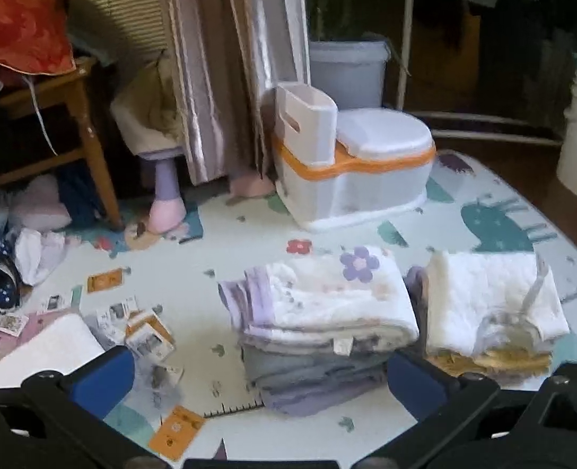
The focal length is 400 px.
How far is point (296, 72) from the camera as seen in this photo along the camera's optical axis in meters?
0.937

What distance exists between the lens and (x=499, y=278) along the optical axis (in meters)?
0.517

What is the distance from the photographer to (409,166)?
88.9 centimetres

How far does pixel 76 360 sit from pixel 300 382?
0.326 metres

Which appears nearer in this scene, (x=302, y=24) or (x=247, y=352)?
(x=247, y=352)

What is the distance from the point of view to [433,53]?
4.269 feet

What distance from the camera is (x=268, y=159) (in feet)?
3.341

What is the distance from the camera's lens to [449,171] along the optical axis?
3.770 feet

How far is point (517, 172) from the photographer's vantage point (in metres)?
1.172

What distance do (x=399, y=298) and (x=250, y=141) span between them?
0.633 m

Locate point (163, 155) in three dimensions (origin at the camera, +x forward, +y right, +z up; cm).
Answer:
(90.3, -29.6, 19.2)

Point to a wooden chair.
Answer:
(87, 131)

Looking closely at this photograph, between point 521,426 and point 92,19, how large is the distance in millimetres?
1322

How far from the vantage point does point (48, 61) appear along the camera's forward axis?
663mm

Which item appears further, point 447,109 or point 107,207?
point 447,109

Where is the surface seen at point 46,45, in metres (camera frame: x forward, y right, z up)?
(0.663, -0.508, 0.419)

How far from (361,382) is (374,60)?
2.880 ft

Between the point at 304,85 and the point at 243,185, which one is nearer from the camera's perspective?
the point at 304,85
